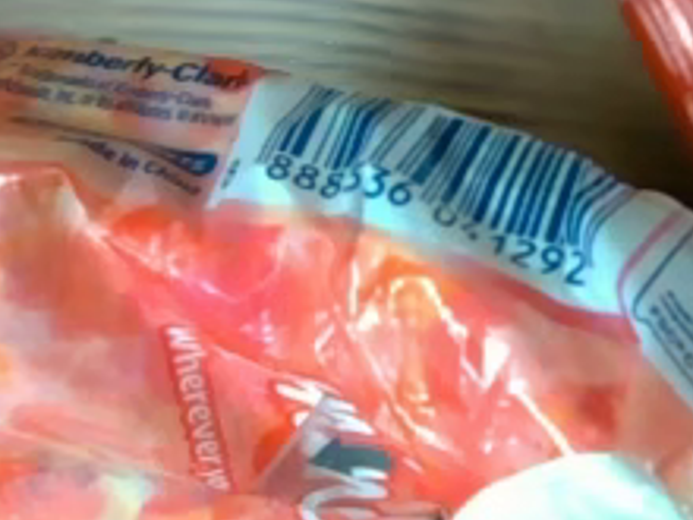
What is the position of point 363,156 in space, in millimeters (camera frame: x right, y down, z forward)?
(2, -9, 89)

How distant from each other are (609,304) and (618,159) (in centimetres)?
4.6

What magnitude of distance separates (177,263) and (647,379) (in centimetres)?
4.0

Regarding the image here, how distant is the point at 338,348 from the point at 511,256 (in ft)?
0.054

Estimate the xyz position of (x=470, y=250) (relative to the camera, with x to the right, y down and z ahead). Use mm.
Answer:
(10, -1, 78)

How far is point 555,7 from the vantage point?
113 millimetres

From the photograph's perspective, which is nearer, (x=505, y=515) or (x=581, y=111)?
(x=505, y=515)

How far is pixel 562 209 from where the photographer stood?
80 millimetres

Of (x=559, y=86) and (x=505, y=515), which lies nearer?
(x=505, y=515)

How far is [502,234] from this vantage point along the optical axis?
0.079 meters

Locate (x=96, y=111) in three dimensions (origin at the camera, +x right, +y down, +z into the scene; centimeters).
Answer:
(-2.3, -1.4, 10.1)

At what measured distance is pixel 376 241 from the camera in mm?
82

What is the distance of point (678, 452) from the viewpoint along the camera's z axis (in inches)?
2.62

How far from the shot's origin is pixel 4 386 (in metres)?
0.102

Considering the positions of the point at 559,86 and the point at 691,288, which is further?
the point at 559,86

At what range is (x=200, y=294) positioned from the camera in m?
0.089

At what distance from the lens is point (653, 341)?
0.071 m

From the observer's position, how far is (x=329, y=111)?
9.5cm

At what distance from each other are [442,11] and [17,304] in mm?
56

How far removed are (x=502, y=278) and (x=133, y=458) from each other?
4.5 cm
